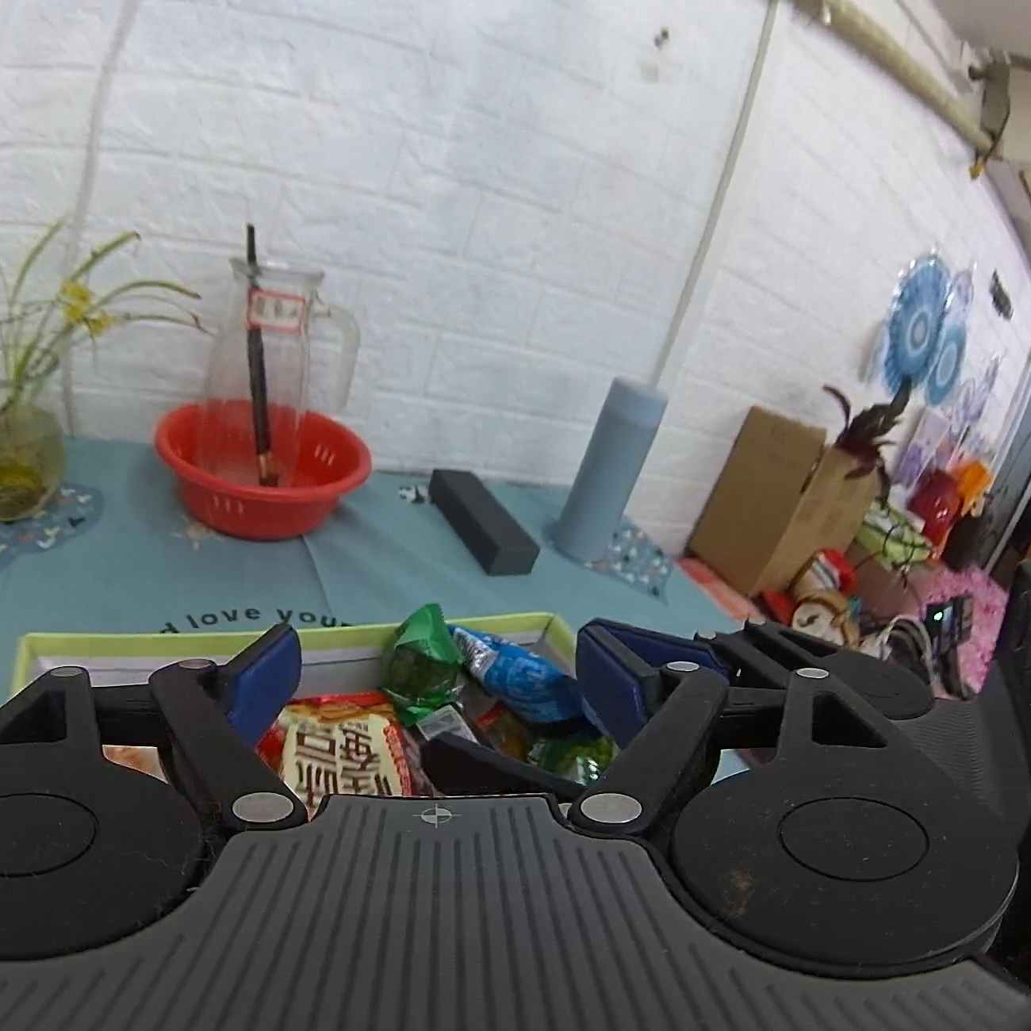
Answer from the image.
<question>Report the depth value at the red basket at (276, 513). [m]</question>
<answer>Looks like 0.446 m.</answer>
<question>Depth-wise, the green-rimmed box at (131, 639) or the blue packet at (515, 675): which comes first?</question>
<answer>The green-rimmed box is in front.</answer>
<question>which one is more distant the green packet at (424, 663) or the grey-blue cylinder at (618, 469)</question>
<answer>The grey-blue cylinder is more distant.</answer>
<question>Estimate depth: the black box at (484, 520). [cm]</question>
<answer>The black box at (484, 520) sits about 55.3 cm away.</answer>
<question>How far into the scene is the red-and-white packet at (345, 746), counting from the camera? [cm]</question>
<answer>Its depth is about 20.8 cm.</answer>
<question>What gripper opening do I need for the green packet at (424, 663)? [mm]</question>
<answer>Approximately 40 mm.</answer>
